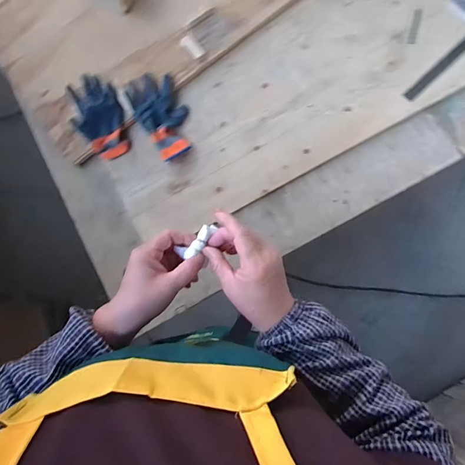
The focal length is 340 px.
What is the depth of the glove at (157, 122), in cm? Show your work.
Opposite edges: (142, 75), (182, 153)
Physical size ≈ 18.9 cm
Size in the image = √((182 - 142)² + (153 - 75)²) = 88 px
Depth = focal length × physical size / size in the image = 340 × 18.9 / 88 = 73.0 cm
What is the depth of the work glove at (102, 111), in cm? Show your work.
Opposite edges: (89, 74), (105, 159)
Physical size ≈ 18.0 cm
Size in the image = √((105 - 89)² + (159 - 74)²) = 86 px
Depth = focal length × physical size / size in the image = 340 × 18.0 / 86 = 71.2 cm
